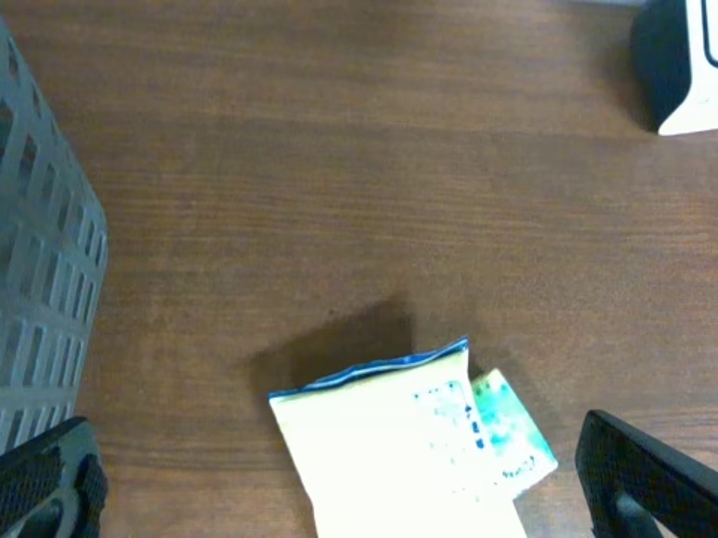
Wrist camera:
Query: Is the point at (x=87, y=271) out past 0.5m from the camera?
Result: Nope
